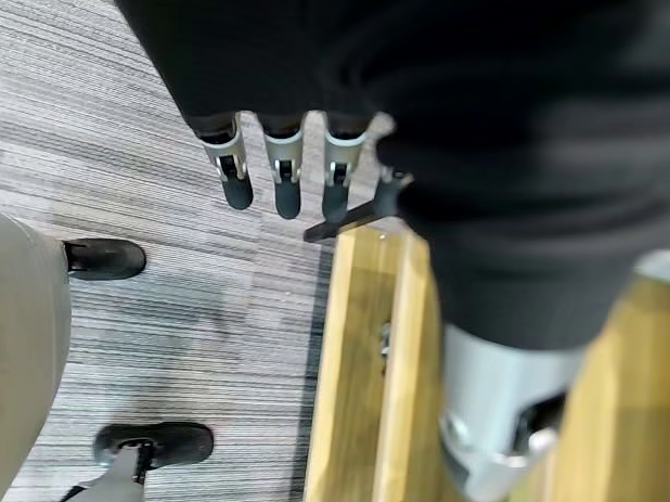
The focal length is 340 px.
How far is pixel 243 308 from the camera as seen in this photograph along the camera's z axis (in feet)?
1.97

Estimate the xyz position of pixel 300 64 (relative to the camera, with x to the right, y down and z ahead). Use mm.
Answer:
(-7, -36, 68)

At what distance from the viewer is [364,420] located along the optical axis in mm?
561

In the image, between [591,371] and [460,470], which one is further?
[591,371]

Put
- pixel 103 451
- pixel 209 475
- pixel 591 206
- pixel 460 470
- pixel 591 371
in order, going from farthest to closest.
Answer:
pixel 209 475
pixel 103 451
pixel 591 371
pixel 460 470
pixel 591 206

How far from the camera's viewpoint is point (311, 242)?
65.6 cm

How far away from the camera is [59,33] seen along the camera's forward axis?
1.736ft

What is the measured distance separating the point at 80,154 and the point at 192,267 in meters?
0.23

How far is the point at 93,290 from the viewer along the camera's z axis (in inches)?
20.36

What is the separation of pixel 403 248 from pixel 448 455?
330mm

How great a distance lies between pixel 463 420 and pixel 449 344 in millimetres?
20

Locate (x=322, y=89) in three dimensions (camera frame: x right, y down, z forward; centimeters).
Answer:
(-0.3, -3.4, 7.5)

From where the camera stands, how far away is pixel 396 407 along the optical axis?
1.250ft

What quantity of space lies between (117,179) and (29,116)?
0.455ft

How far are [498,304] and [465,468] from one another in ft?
0.17

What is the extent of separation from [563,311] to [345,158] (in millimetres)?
90

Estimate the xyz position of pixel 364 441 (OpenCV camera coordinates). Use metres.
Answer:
(0.051, 0.323, 0.558)

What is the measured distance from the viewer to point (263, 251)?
2.045 feet

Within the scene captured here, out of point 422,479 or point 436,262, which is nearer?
point 436,262

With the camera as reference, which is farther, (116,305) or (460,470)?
(116,305)

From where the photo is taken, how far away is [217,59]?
2.67 inches

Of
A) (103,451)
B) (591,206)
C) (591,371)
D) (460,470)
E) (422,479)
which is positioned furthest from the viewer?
(103,451)

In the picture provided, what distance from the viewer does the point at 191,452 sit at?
1.697 feet
